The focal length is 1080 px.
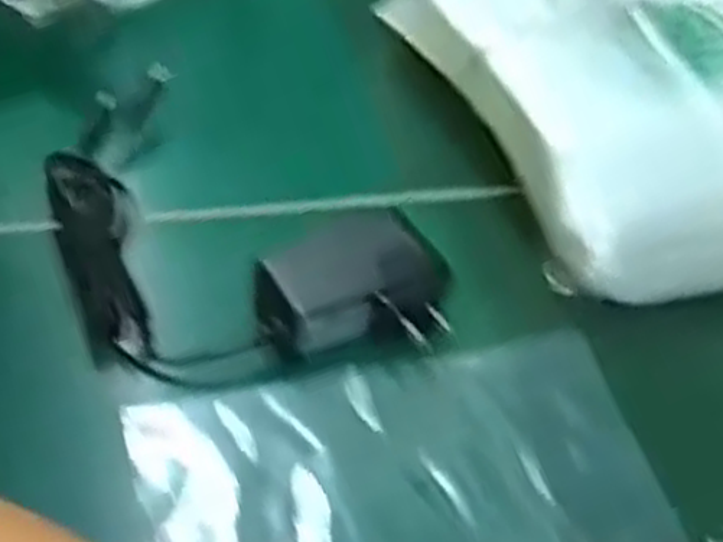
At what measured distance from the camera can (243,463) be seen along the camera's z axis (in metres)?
0.406

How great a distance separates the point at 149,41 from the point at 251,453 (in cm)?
23.6

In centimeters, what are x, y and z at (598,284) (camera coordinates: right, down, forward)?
(9.6, 0.6, 47.0)

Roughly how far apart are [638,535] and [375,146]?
0.941ft

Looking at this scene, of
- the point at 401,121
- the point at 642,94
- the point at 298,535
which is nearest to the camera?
the point at 298,535

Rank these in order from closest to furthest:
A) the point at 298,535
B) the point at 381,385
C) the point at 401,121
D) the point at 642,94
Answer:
the point at 298,535, the point at 381,385, the point at 642,94, the point at 401,121

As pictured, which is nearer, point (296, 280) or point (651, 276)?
point (296, 280)

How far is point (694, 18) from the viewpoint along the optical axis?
477 millimetres

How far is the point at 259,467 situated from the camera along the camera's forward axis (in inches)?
15.78

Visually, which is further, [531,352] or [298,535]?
[531,352]

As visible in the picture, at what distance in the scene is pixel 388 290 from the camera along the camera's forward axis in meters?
0.424

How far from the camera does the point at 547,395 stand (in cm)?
43.8

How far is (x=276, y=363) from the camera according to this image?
42.4 cm

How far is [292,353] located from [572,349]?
0.118 m

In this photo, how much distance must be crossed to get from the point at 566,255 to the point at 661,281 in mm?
45

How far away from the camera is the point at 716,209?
0.474 metres

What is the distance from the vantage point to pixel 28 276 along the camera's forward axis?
444 mm

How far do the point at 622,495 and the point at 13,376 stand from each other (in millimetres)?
248

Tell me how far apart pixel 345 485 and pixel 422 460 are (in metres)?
0.031

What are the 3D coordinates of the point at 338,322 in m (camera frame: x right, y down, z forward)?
(-0.009, 0.020, 0.418)

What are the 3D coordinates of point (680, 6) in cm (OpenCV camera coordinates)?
(12.9, -10.9, 47.2)

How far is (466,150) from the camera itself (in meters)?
0.630
